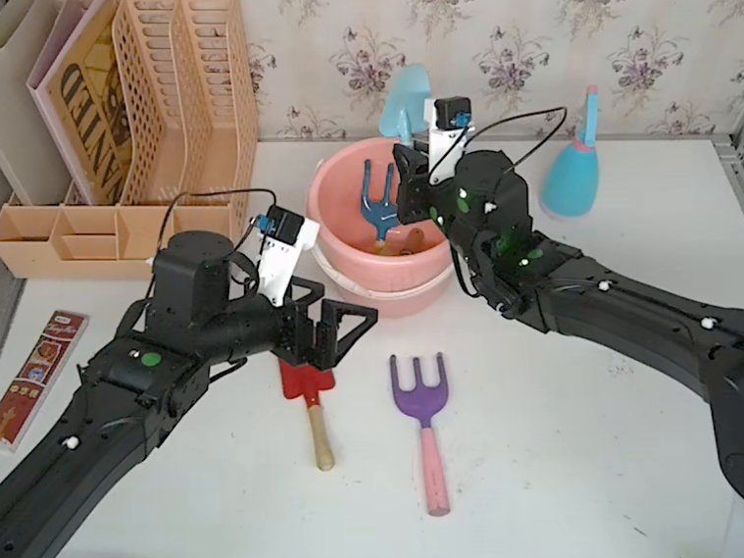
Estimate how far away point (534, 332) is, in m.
0.676
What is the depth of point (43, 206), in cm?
101.5
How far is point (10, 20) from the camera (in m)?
0.946
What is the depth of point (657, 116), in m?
1.247
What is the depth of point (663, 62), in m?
1.173
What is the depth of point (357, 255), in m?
0.859
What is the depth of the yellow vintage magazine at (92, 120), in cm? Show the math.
Edge pixels: (81, 40), (102, 201)
Real size ≈ 22.6 cm
Size in the image = √((102 − 81)² + (201 − 40)²) = 162 px
Focal length ≈ 720 px
Depth = focal length × real size / size in the image = 720 × 22.6 / 162 = 100.4 cm
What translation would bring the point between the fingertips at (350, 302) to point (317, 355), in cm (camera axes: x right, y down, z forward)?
-2.8, 3.9, -8.6
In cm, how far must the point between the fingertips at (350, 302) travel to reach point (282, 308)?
10.4
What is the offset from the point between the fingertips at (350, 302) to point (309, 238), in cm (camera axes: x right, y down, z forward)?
-3.7, -7.2, -6.7
